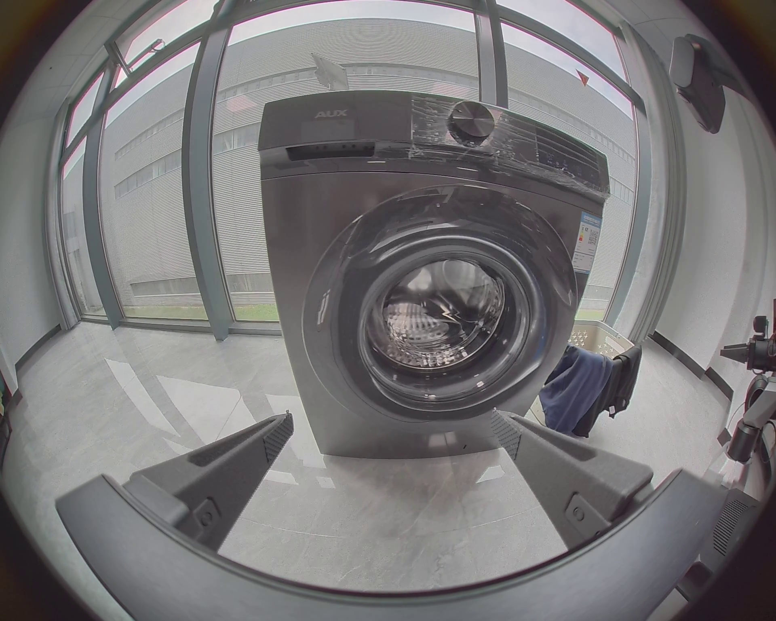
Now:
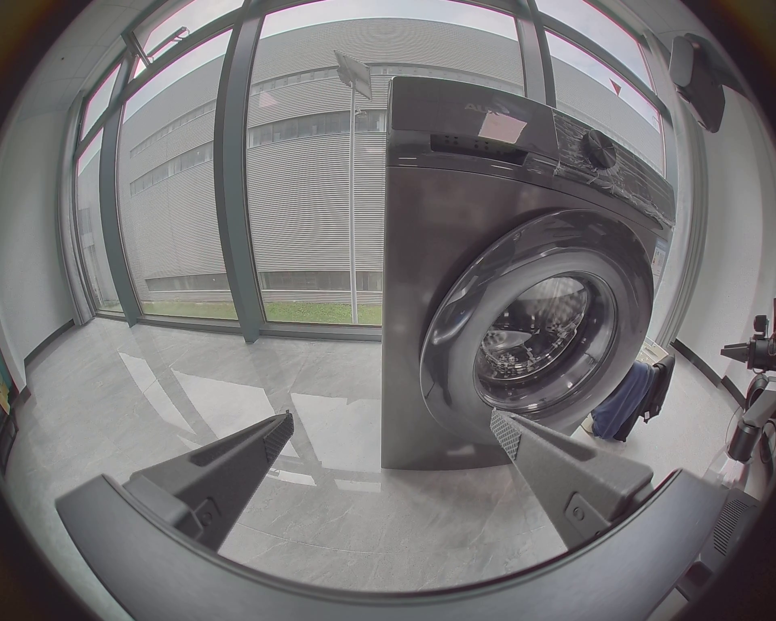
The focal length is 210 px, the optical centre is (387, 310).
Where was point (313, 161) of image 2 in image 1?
hidden
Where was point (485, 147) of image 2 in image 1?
[337, 149]
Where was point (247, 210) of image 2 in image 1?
[215, 213]
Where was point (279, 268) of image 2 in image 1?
[244, 269]
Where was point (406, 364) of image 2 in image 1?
[305, 349]
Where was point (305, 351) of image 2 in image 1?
[268, 348]
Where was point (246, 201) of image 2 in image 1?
[213, 206]
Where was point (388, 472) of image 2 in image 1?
[327, 457]
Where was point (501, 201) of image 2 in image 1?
[358, 195]
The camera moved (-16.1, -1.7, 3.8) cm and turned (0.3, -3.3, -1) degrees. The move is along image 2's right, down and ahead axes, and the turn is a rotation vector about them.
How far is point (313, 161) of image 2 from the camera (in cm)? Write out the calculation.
In image 1: hidden, so can't triangulate
Estimated depth ≈ 81.7 cm
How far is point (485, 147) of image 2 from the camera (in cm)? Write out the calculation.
In image 1: (337, 149)
Lens distortion: too large to triangulate
Estimated depth ≈ 19.2 cm
